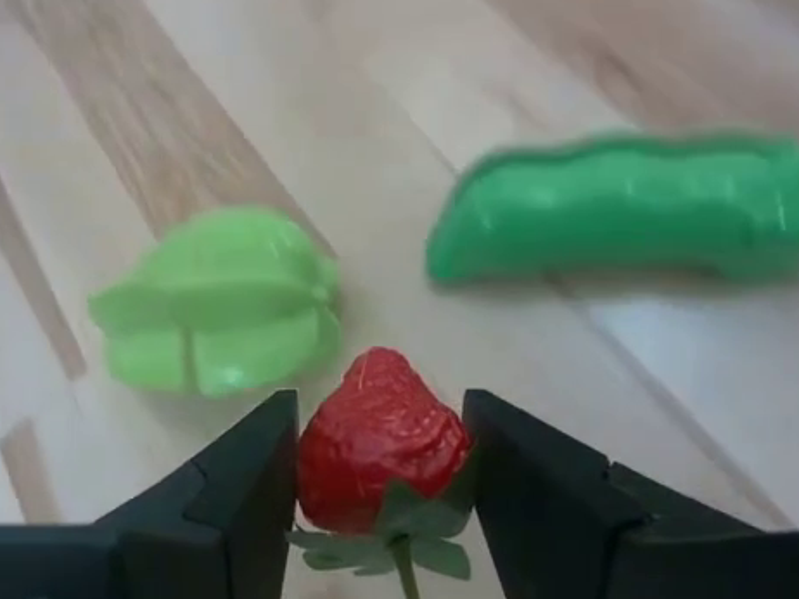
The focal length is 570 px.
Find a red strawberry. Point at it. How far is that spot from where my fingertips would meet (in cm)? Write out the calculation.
Where the fingertips would meet: pixel (384, 411), depth ≈ 10.9 cm
Red strawberry: pixel (383, 435), depth ≈ 9.0 cm
Ahead = object depth − fingertip depth = 9.0 − 10.9 = -1.9 cm
Right of the fingertips ≈ -0.2 cm
Down from the fingertips ≈ 0.1 cm
Total distance = √(ahead² + right² + down²) = √((-1.9)² + (-0.2)² + 0.1²) = 1.9 cm
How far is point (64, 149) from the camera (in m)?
0.22
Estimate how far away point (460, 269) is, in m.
0.15
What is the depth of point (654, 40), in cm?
16.0
